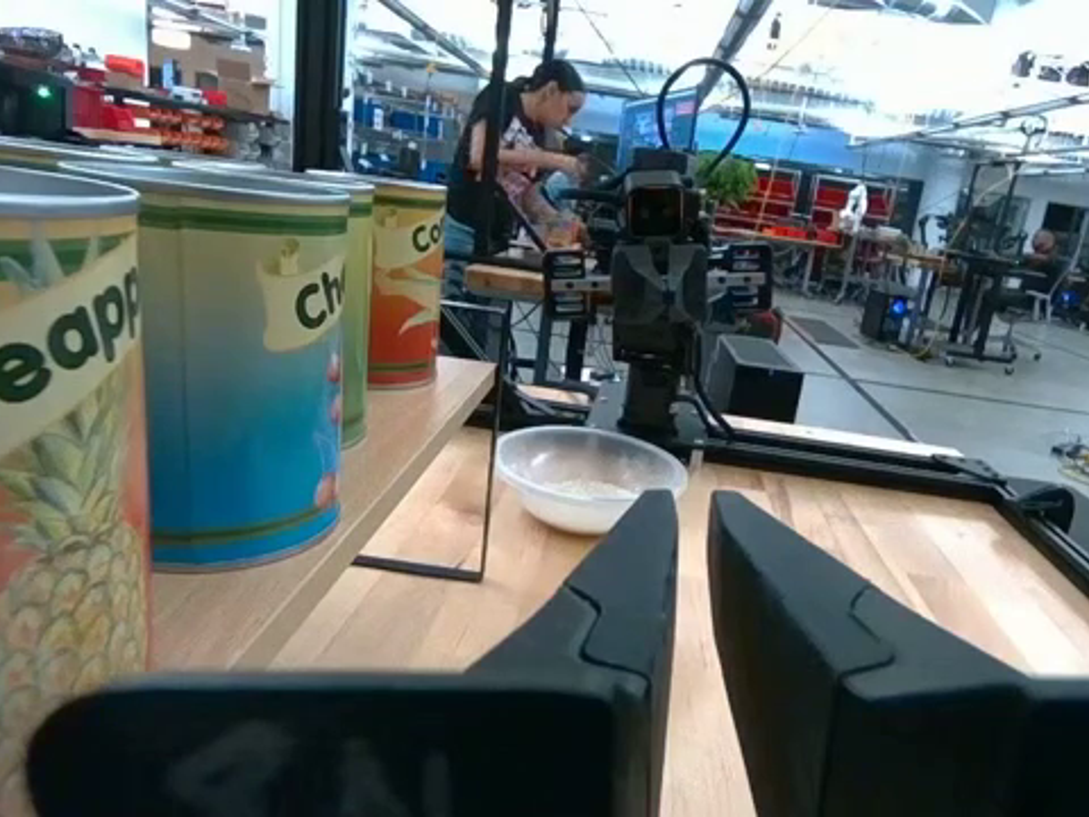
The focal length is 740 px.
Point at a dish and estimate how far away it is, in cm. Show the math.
Location: (591, 475)
Endpoints: (507, 481), (686, 481)
Span in pixels = 686 - 507 = 179 px
Physical span ≈ 14.5 cm
Depth = focal length · physical span / span in pixels = 740 · 14.5 / 179 = 59.9 cm
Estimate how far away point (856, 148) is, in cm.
560.3
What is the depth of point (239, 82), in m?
4.457
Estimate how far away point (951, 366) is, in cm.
589.3
